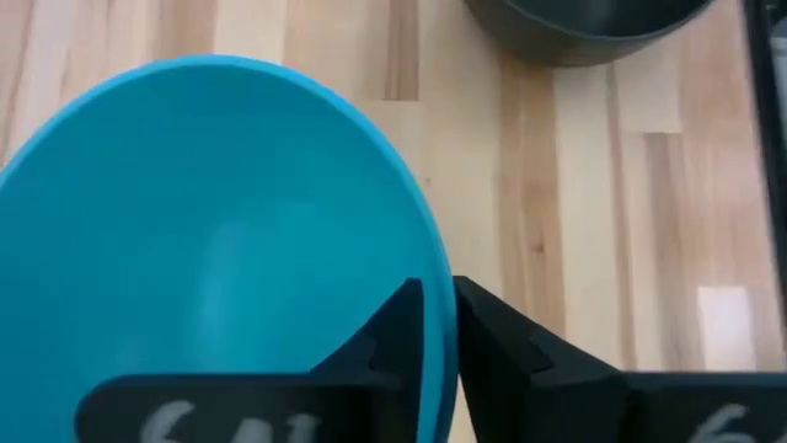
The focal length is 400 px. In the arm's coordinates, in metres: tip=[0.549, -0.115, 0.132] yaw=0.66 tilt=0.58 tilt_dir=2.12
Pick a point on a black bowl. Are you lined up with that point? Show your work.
Black bowl: at (561, 32)
Spot straight below the gripper: (400, 306)
Offset right in the image ≈ 0.072 m
Offset up in the image ≈ 0.127 m
Image right, in the arm's axes = (cos(yaw), sin(yaw)) = (cos(0.66), sin(0.66)) = (0.790, 0.613)
Image up, in the arm's axes = (-sin(yaw), cos(yaw)) = (-0.613, 0.790)
Move = offset right × image right + offset up × image up = 0.072 × (0.790, 0.613) + 0.127 × (-0.613, 0.790) = (-0.021, 0.144) m
Target = tip + move = (0.549, -0.115) + (-0.021, 0.144) = (0.528, 0.029) m
Distance to move = √((-0.021)² + 0.144²) = 0.146 m
Lined up (within 0.02 m)? 0.146 ≥ 0.02, so no
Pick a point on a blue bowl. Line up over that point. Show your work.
Blue bowl: at (217, 223)
Spot straight below the gripper: (400, 306)
Offset right in the image ≈ -0.075 m
Offset up in the image ≈ 0.028 m
Image right, in the arm's axes = (cos(yaw), sin(yaw)) = (cos(0.66), sin(0.66)) = (0.790, 0.613)
Image up, in the arm's axes = (-sin(yaw), cos(yaw)) = (-0.613, 0.790)
Move = offset right × image right + offset up × image up = -0.075 × (0.790, 0.613) + 0.028 × (-0.613, 0.790) = (-0.076, -0.024) m
Target = tip + move = (0.549, -0.115) + (-0.076, -0.024) = (0.473, -0.139) m
Distance to move = √((-0.076)² + (-0.024)²) = 0.080 m
Lined up already (within 0.02 m)? 0.080 ≥ 0.02, so no
